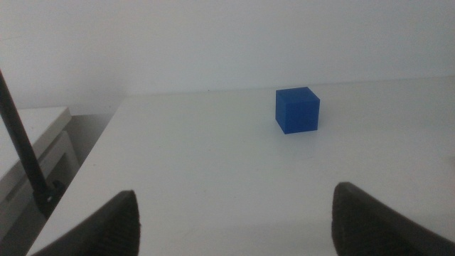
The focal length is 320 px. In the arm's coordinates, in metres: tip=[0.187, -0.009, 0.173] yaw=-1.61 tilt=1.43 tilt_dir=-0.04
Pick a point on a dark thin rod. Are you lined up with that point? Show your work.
Dark thin rod: pixel (10, 114)
Going straight down, the gripper lands: below the picture
Offset right in the picture ~ -0.288 m
Offset up in the picture ~ 0.291 m
Picture right, in the arm's axes = (cos(yaw), sin(yaw)) = (cos(-1.61), sin(-1.61)) = (-0.039, -0.999)
Picture up, in the arm's axes = (-sin(yaw), cos(yaw)) = (0.999, -0.039)
Move = offset right * picture right + offset up * picture up = -0.288 * (-0.039, -0.999) + 0.291 * (0.999, -0.039) = (0.302, 0.276) m
Goal = tip + move = (0.187, -0.009) + (0.302, 0.276) = (0.489, 0.267) m
Length of the move = sqrt(0.302**2 + 0.276**2) = 0.409 m
Lined up (within 0.02 m)? 0.409 >= 0.02, so no
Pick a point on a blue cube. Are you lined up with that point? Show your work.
Blue cube: pixel (297, 102)
Going straight down, the gripper lands: below the picture
Offset right in the picture ~ 0.095 m
Offset up in the picture ~ 0.329 m
Picture right, in the arm's axes = (cos(yaw), sin(yaw)) = (cos(-1.61), sin(-1.61)) = (-0.039, -0.999)
Picture up, in the arm's axes = (-sin(yaw), cos(yaw)) = (0.999, -0.039)
Move = offset right * picture right + offset up * picture up = 0.095 * (-0.039, -0.999) + 0.329 * (0.999, -0.039) = (0.325, -0.108) m
Goal = tip + move = (0.187, -0.009) + (0.325, -0.108) = (0.512, -0.117) m
Length of the move = sqrt(0.325**2 + (-0.108)**2) = 0.342 m
Lined up (within 0.02 m)? 0.342 >= 0.02, so no
